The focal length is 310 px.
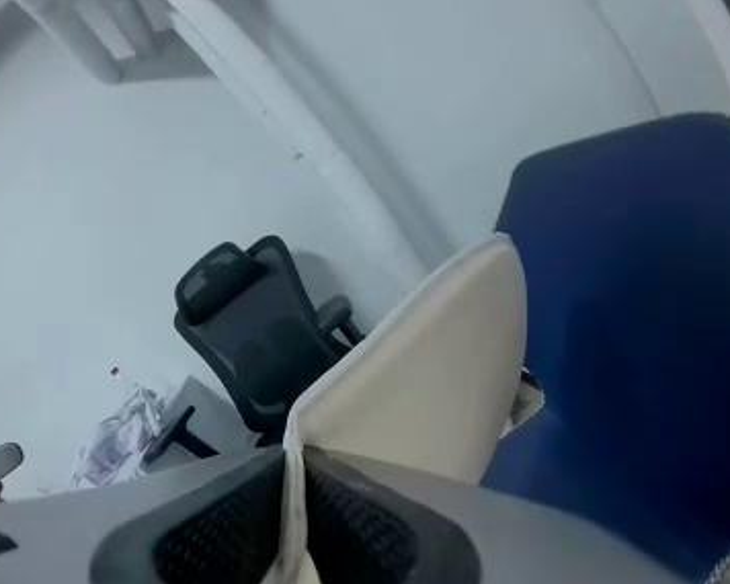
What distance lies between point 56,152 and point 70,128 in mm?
119

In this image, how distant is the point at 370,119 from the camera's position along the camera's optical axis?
2.511 feet

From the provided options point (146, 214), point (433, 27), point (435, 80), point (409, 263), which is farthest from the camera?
point (146, 214)

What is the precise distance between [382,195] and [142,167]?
898 mm

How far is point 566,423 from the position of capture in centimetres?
43.8

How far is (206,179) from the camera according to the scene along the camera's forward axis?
0.996 m

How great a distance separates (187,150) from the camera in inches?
38.02

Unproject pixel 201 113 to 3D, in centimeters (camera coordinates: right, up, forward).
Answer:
(-58.9, 68.9, 96.6)

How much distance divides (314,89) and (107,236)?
919 millimetres

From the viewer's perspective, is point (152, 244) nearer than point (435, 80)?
No

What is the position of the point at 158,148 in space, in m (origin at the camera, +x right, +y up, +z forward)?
(-0.751, 0.555, 0.933)

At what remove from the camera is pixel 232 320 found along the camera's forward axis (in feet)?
3.203

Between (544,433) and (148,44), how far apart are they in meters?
1.686

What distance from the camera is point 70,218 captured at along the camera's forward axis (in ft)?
2.780

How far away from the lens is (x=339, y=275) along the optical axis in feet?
3.821

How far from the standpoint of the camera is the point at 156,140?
3.042 ft

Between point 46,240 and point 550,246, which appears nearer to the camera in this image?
point 550,246
